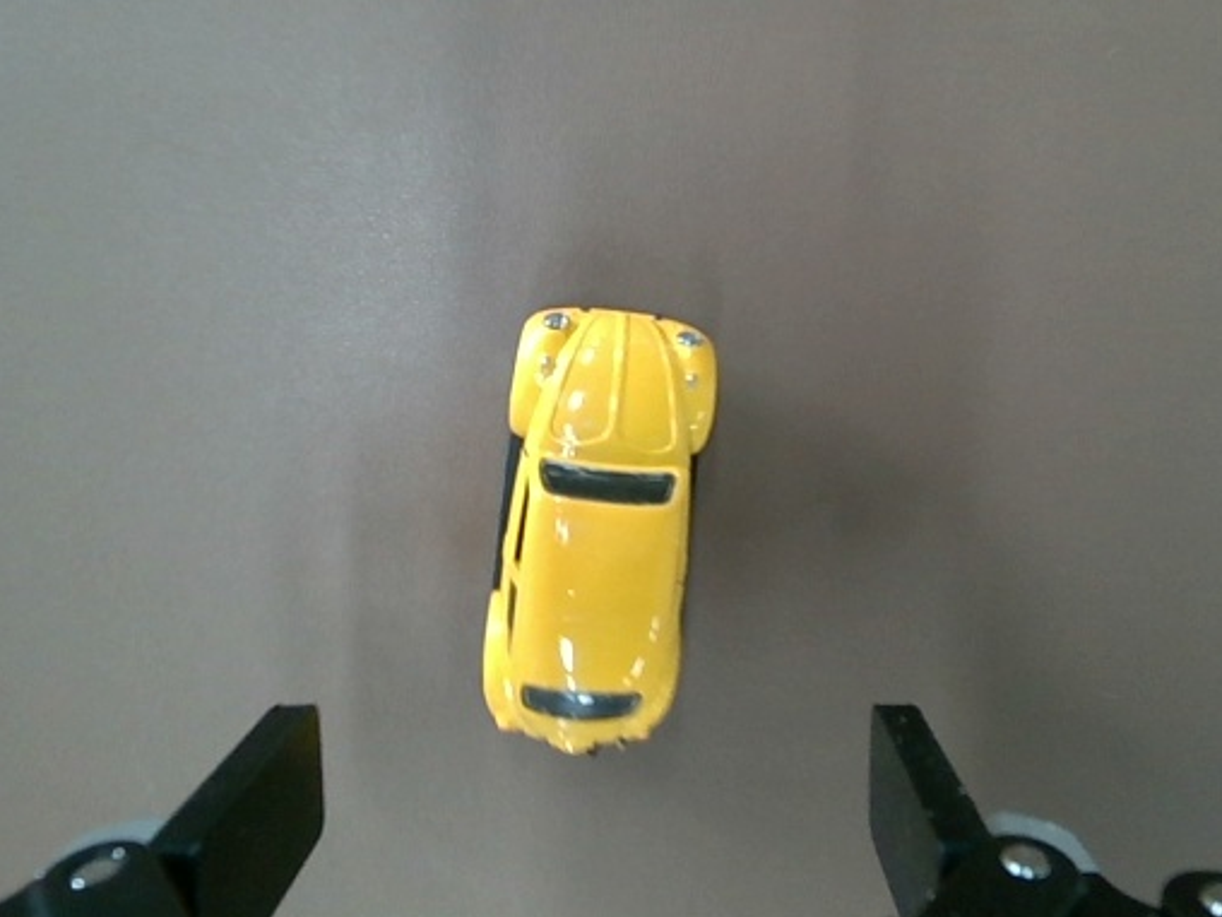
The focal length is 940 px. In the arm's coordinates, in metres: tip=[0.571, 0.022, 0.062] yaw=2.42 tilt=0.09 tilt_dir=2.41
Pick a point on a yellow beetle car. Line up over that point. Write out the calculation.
Yellow beetle car: at (614, 388)
Spot straight below the gripper: (594, 651)
Offset right in the image ≈ 0.006 m
Offset up in the image ≈ 0.055 m
Image right, in the arm's axes = (cos(yaw), sin(yaw)) = (cos(2.42), sin(2.42)) = (-0.751, 0.661)
Image up, in the arm's axes = (-sin(yaw), cos(yaw)) = (-0.661, -0.751)
Move = offset right × image right + offset up × image up = 0.006 × (-0.751, 0.661) + 0.055 × (-0.661, -0.751) = (-0.041, -0.037) m
Target = tip + move = (0.571, 0.022) + (-0.041, -0.037) = (0.530, -0.015) m
Length of the move = √((-0.041)² + (-0.037)²) = 0.055 m
Already lined up (within 0.02 m)? 0.055 ≥ 0.02, so no
